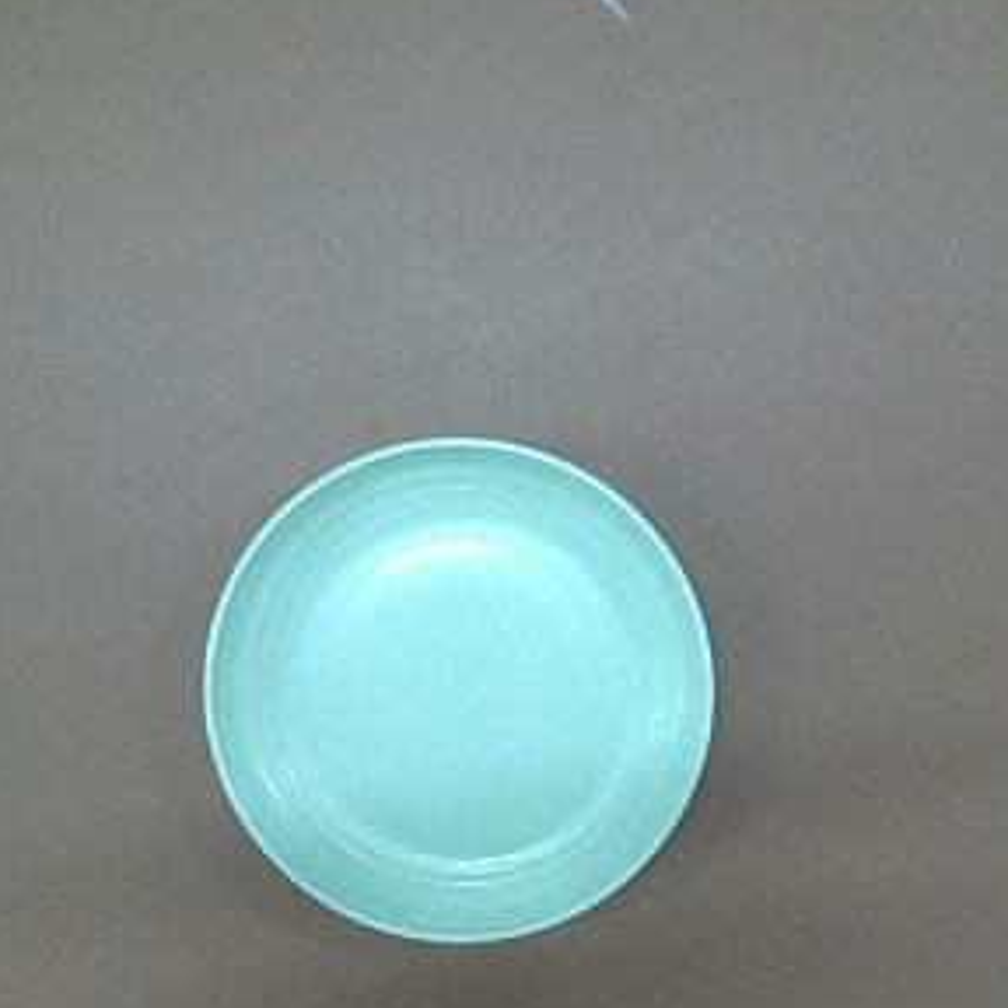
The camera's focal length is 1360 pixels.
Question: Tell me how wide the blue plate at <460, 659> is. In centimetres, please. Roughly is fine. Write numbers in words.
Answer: Twenty centimetres.

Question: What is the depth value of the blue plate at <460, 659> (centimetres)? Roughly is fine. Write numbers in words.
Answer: Fifty-five centimetres.

